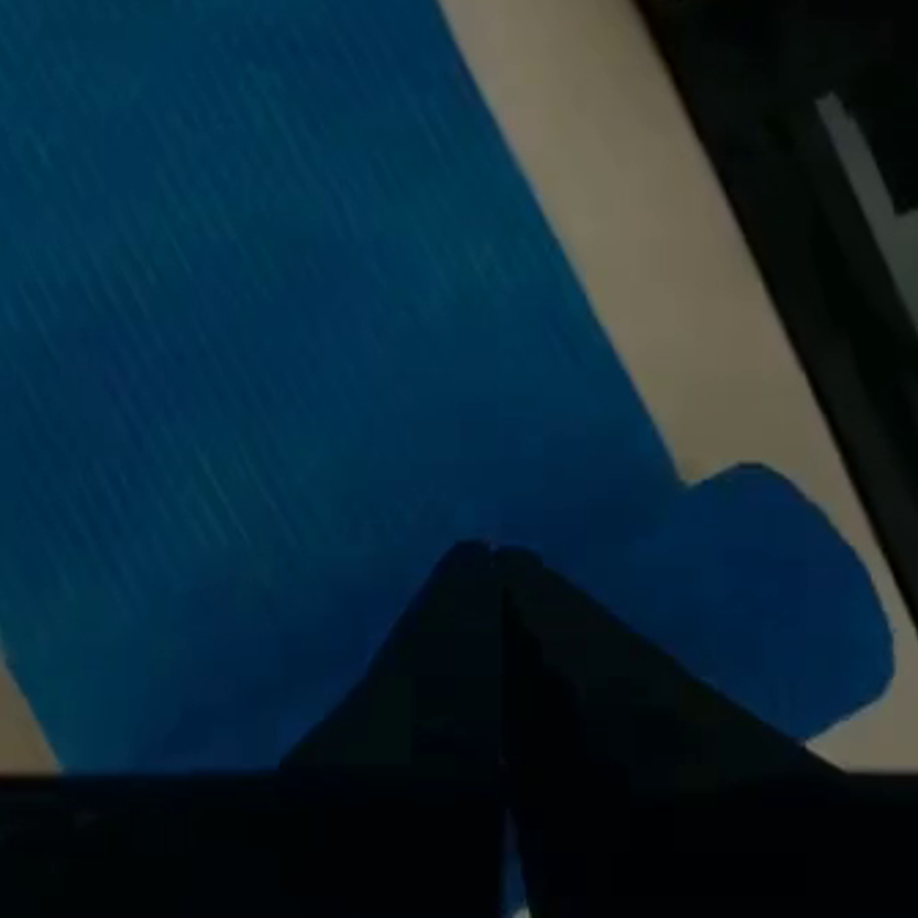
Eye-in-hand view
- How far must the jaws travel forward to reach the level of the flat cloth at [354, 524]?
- 0.022 metres.
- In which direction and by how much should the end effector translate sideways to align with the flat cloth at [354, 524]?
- Left: 0.019 metres.
